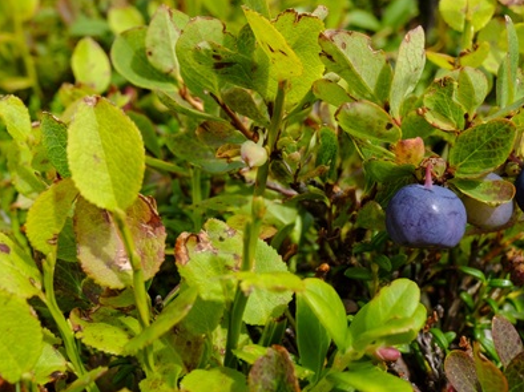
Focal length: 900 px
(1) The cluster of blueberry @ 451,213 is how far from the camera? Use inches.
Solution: Around 4in.
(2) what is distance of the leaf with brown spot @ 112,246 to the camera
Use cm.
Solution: Close to 10cm.
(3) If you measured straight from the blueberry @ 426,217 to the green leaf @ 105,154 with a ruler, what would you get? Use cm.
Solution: 3cm
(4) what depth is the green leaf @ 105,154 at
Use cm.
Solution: Estimated at 9cm.
